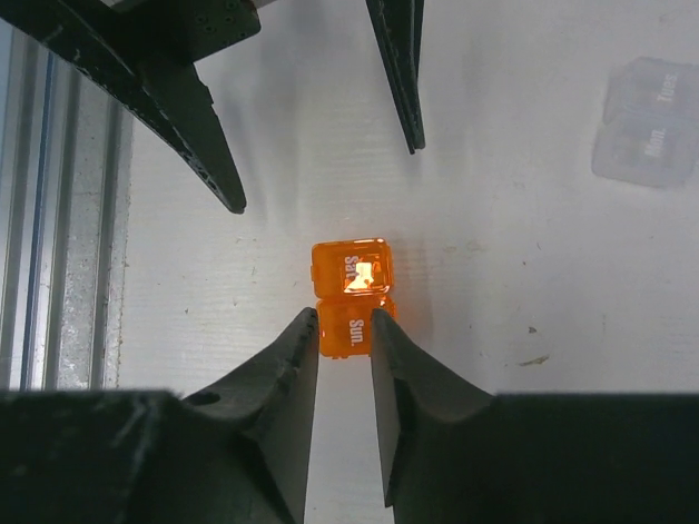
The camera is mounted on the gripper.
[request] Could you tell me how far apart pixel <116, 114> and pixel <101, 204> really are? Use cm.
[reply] My estimate is 5.7 centimetres.
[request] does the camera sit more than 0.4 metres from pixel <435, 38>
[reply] no
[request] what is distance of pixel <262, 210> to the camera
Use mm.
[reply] It's about 249 millimetres away.
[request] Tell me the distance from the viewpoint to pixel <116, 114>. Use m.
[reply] 0.269 metres, roughly.
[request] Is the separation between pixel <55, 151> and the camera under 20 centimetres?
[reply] no
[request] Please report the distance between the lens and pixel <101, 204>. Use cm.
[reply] Looks like 26.4 centimetres.
